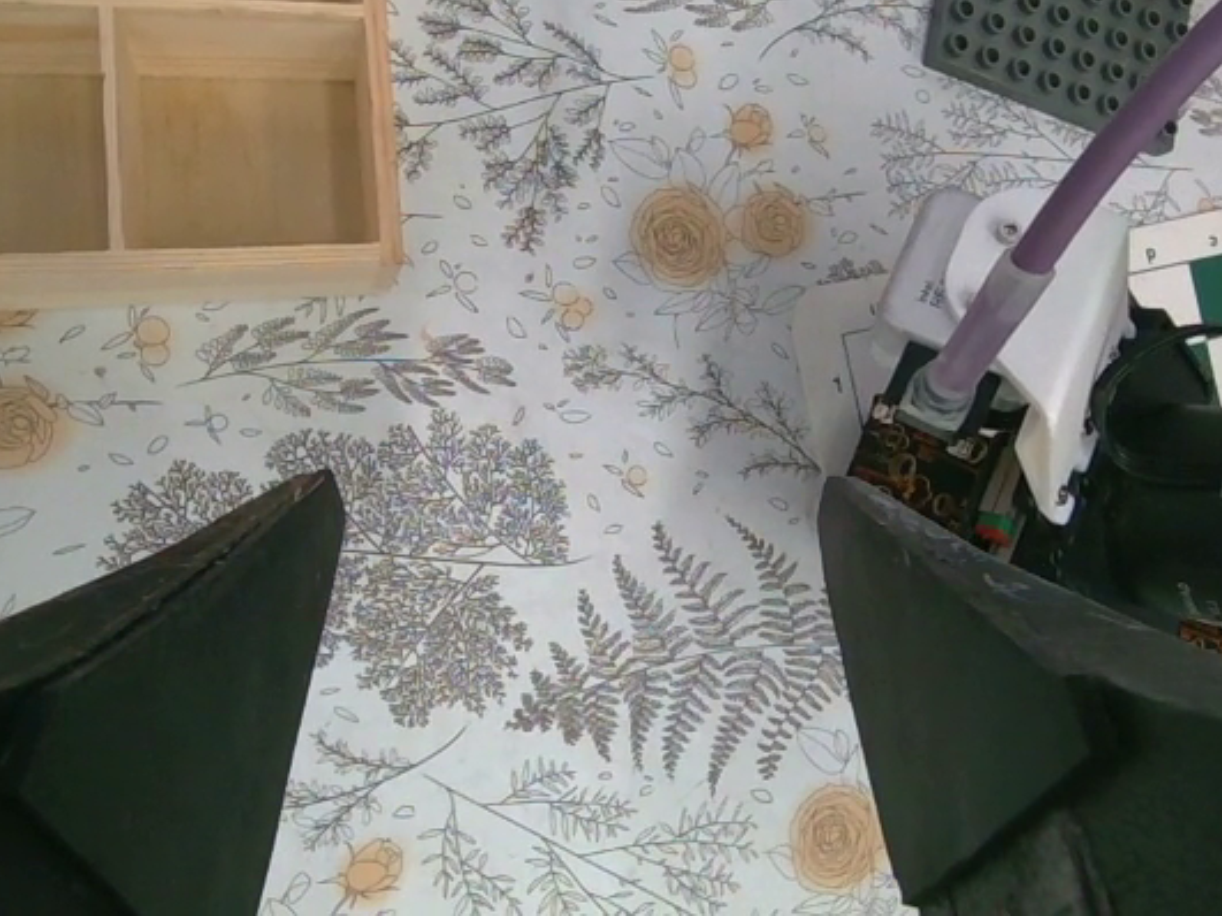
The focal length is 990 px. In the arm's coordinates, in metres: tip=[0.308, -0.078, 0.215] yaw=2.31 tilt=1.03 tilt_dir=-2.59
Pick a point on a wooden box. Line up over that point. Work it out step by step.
Wooden box: pixel (88, 51)
Spot straight below the gripper: (405, 500)
Offset right in the image ≈ -0.105 m
Offset up in the image ≈ 0.139 m
Image right, in the arm's axes = (cos(yaw), sin(yaw)) = (cos(2.31), sin(2.31)) = (-0.674, 0.739)
Image up, in the arm's axes = (-sin(yaw), cos(yaw)) = (-0.739, -0.674)
Move = offset right · image right + offset up · image up = -0.105 · (-0.674, 0.739) + 0.139 · (-0.739, -0.674) = (-0.032, -0.171) m
Goal = tip + move = (0.308, -0.078) + (-0.032, -0.171) = (0.276, -0.249) m
Distance to move = √((-0.032)² + (-0.171)²) = 0.174 m
Lined up before moving (within 0.02 m)? 0.174 ≥ 0.02, so no
